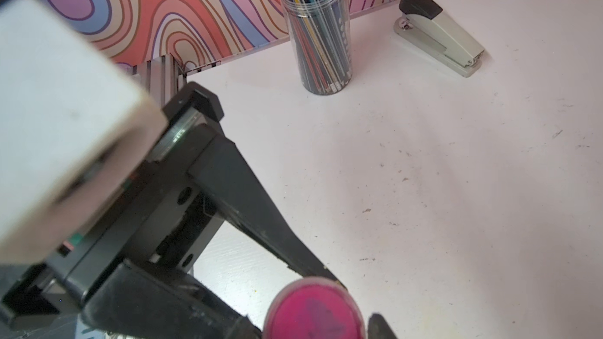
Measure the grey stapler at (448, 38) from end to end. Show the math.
Actual size ≈ 14.5 cm
Endpoints: (399, 5), (480, 60)
Size in the image = sqrt((480 - 399)^2 + (60 - 5)^2) = 98 px
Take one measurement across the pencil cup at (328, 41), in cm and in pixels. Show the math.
Actual size ≈ 7.7 cm
Endpoints: (294, 49), (349, 37)
Size in the image = sqrt((349 - 294)^2 + (49 - 37)^2) = 56 px
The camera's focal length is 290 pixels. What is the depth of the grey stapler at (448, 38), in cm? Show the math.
Depth = focal length * actual size / size in the image = 290 * 14.5 / 98 = 42.9 cm
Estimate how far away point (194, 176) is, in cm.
11.4
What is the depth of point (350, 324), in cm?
10.0
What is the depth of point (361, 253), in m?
0.347
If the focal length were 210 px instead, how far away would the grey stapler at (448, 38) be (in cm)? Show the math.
Depth = focal length * actual size / size in the image = 210 * 14.5 / 98 = 31.1 cm
